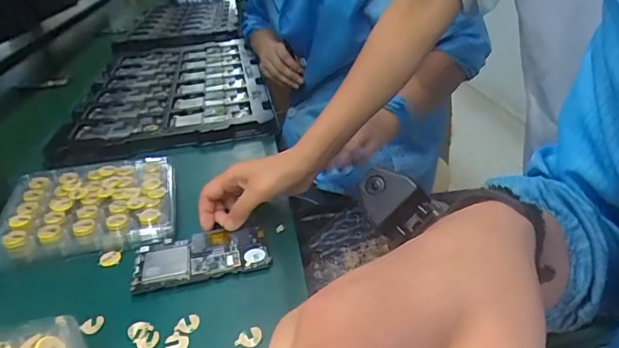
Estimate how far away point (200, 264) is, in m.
0.440
